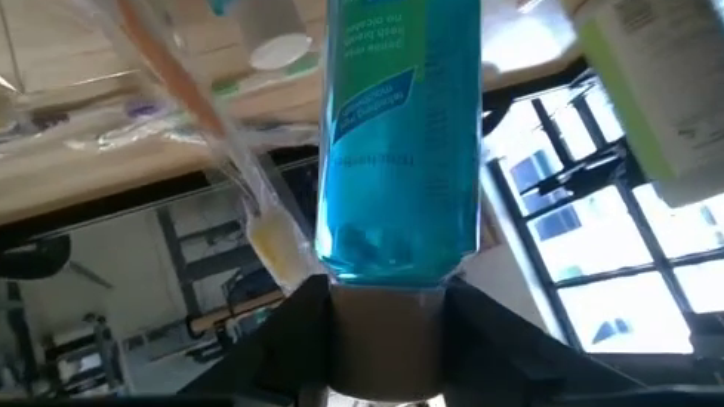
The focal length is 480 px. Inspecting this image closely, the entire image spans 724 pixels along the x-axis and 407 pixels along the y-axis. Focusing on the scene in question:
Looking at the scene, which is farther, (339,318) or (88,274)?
(88,274)

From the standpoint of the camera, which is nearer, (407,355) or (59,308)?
(407,355)

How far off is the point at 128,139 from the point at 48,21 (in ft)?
0.504

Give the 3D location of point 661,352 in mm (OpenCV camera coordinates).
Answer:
(2451, 1230, 4006)

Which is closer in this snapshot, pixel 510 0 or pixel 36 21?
pixel 36 21

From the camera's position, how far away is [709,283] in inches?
144.30

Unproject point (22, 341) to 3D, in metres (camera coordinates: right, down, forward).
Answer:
(-2.270, 0.922, 3.066)

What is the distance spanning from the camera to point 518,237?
4.708 m

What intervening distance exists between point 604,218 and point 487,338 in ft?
14.885

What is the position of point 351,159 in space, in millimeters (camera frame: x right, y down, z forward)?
(-2, -8, 84)

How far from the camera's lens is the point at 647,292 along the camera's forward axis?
13.147 feet

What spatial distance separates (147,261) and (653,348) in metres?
4.170

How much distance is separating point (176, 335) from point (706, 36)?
3780 millimetres

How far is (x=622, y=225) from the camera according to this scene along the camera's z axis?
4022 mm

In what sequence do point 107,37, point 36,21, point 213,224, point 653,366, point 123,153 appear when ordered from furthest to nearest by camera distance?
1. point 653,366
2. point 213,224
3. point 123,153
4. point 107,37
5. point 36,21

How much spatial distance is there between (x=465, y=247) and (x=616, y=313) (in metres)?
4.813

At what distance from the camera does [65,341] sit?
3.415 metres

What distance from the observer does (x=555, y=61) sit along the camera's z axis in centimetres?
61.9

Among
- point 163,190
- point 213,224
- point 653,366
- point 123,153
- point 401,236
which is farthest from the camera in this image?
point 653,366

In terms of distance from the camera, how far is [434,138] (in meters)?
0.082

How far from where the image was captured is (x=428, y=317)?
0.087m

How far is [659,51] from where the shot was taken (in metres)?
0.430

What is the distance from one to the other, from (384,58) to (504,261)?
4.945 m
